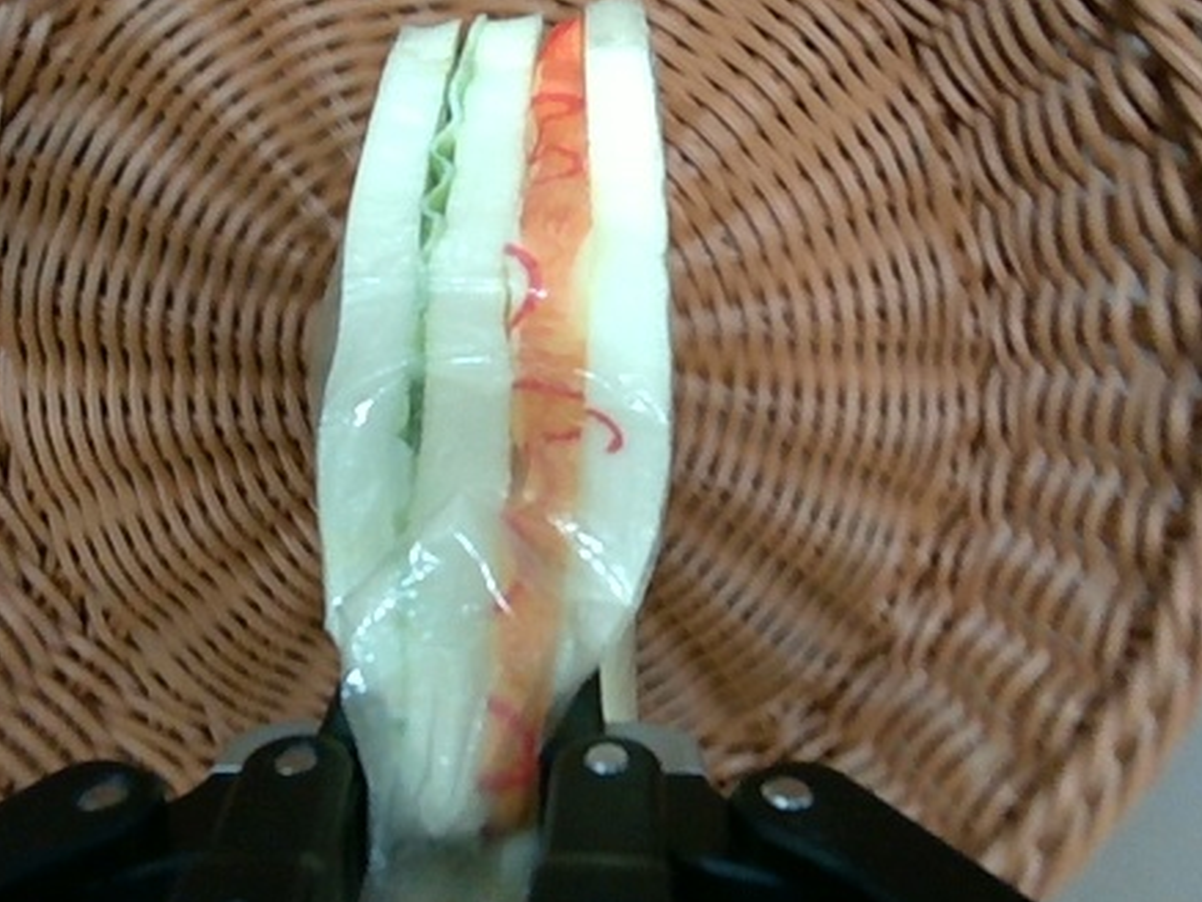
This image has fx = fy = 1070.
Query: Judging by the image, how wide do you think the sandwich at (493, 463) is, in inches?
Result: 2 in
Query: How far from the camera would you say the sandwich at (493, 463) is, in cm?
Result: 14 cm
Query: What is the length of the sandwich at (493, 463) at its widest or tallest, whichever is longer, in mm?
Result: 118 mm
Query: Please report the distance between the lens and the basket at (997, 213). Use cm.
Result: 22 cm
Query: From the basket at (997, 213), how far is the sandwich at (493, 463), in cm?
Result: 13 cm
